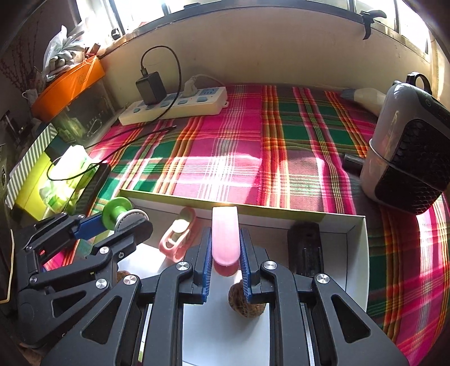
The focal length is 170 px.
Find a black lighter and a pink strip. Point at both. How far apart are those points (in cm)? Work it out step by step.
Black lighter: pixel (305, 248), depth ≈ 11.4 cm
Pink strip: pixel (225, 234), depth ≈ 10.5 cm
Difference in the image plane ≈ 6.2 cm
Depth difference = 11.4 - 10.5 = 0.9 cm
Total distance = √(difference in the image plane² + depth difference²) = √(6.2² + 0.9²) = 6.3 cm
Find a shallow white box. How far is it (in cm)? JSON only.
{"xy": [356, 253], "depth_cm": 10.3}
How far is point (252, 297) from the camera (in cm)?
6.5
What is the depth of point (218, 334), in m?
0.104
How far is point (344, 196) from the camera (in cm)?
15.4
